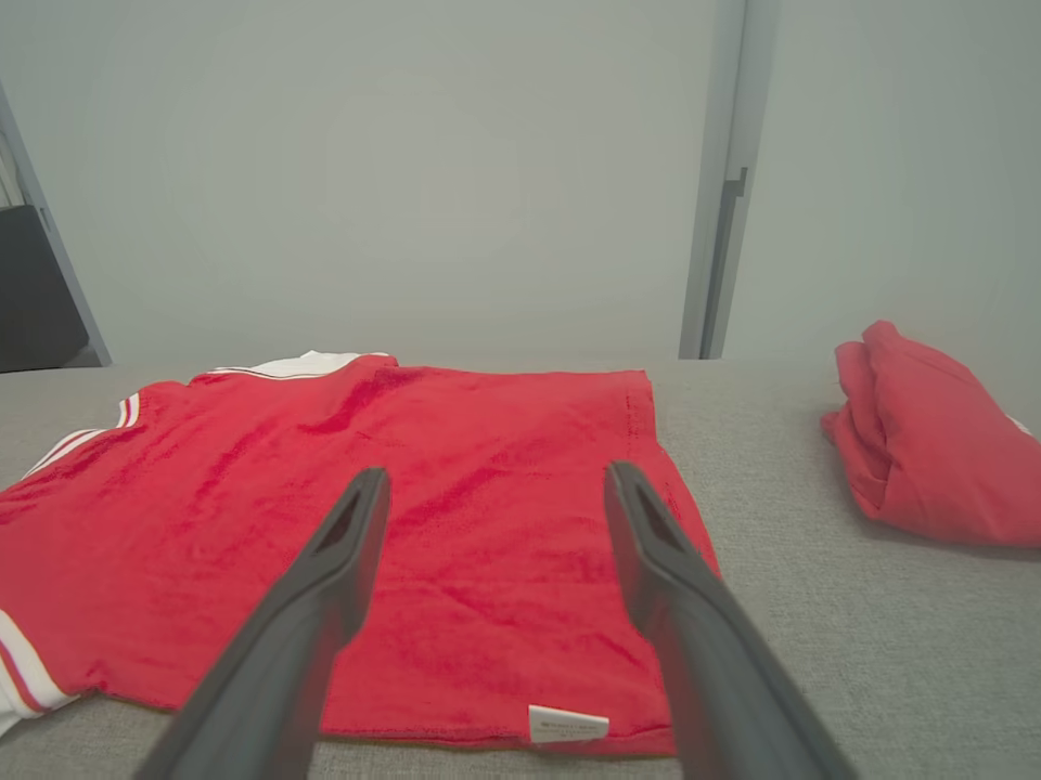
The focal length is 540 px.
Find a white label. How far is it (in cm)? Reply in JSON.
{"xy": [567, 723], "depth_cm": 18.9}
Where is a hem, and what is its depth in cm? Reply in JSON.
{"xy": [447, 743], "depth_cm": 19.9}
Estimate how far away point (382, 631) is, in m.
0.234
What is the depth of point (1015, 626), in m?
0.226
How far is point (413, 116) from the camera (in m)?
0.677
